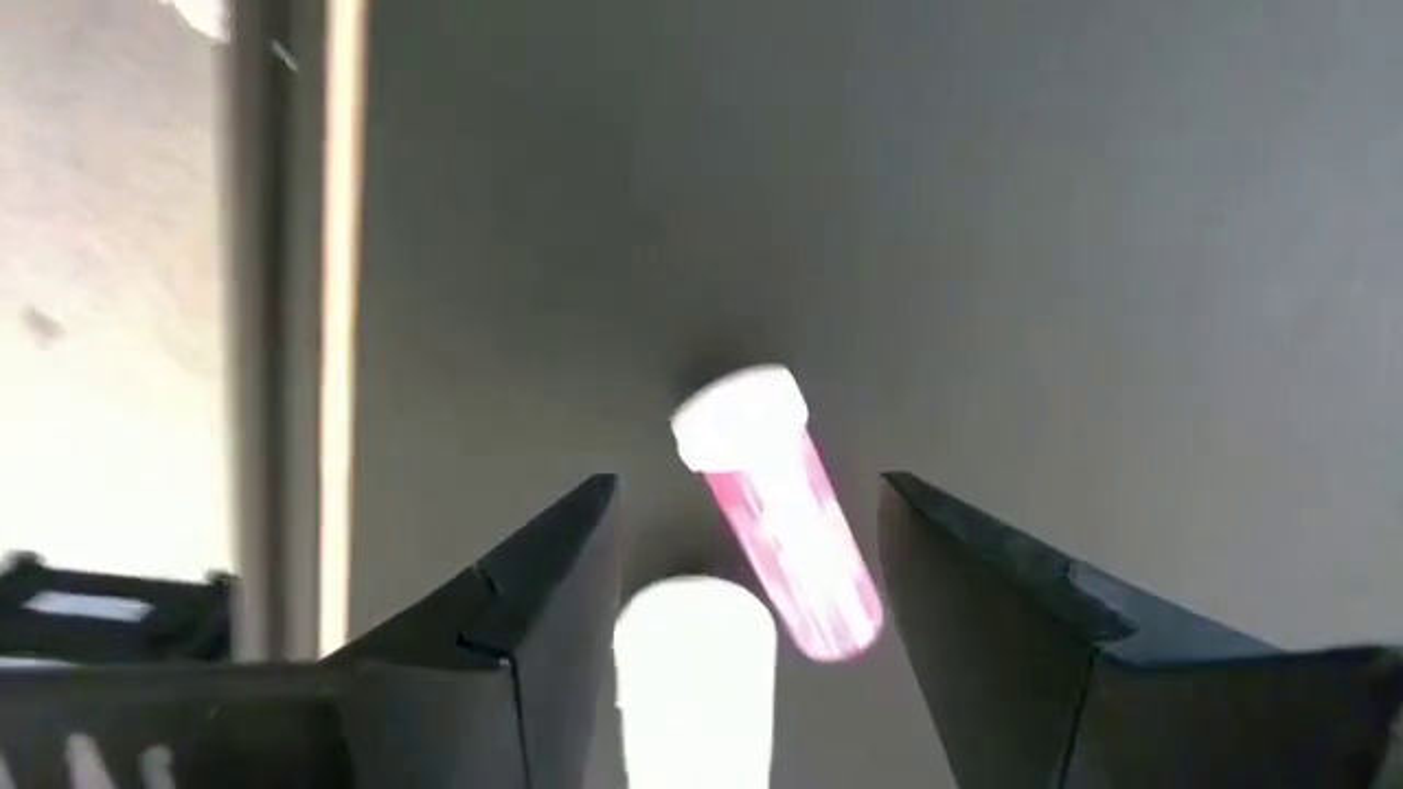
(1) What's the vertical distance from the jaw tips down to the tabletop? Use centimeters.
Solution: I'd estimate 5.2 centimeters.
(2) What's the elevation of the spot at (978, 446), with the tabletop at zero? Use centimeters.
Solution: It's 0.0 centimeters up.
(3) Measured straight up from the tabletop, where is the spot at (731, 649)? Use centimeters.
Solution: Its height is 1.7 centimeters.
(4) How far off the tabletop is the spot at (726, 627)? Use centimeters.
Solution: Its height is 1.5 centimeters.
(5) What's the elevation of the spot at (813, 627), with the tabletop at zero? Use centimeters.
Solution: It's 1.8 centimeters up.
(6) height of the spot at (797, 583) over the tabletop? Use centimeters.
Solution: Its height is 1.8 centimeters.
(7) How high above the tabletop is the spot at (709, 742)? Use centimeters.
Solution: Its height is 2.3 centimeters.
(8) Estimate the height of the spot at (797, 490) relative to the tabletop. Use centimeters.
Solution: It's 1.9 centimeters up.
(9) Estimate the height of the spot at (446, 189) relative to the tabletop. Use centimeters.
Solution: It's 0.0 centimeters up.
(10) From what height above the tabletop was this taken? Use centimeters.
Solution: It's 15.0 centimeters up.
